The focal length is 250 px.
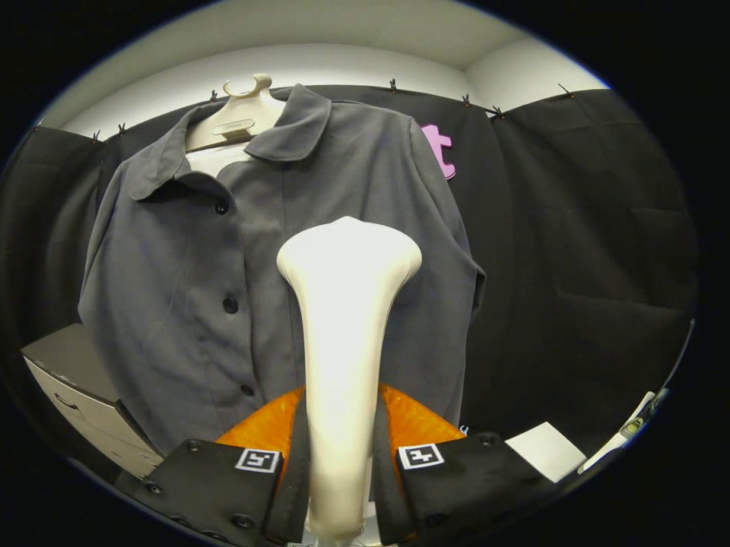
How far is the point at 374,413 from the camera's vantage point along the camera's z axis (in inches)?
4.11

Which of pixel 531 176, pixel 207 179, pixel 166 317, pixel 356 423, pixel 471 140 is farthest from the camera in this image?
pixel 471 140

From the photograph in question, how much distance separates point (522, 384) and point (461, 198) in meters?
1.002

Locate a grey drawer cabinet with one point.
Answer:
(82, 395)

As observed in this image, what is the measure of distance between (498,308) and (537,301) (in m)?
0.186

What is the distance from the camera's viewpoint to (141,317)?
18.6 centimetres

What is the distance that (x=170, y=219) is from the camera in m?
0.191

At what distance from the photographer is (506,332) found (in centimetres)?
92.7

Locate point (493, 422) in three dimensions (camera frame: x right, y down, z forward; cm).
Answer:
(71.2, 87.6, 94.5)

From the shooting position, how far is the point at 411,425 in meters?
0.087

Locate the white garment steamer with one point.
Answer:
(344, 303)

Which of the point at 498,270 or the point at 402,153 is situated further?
the point at 498,270

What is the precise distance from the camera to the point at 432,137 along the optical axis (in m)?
0.924

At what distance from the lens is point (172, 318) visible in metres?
0.195

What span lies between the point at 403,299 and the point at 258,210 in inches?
6.39

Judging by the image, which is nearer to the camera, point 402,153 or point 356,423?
point 356,423

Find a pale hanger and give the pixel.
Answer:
(238, 113)

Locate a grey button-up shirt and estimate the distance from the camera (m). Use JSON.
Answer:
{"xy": [204, 259], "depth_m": 0.195}

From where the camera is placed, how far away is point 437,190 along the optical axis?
214 millimetres

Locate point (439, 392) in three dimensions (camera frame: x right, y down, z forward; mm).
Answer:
(81, 141, 225)

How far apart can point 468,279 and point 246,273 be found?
195 mm
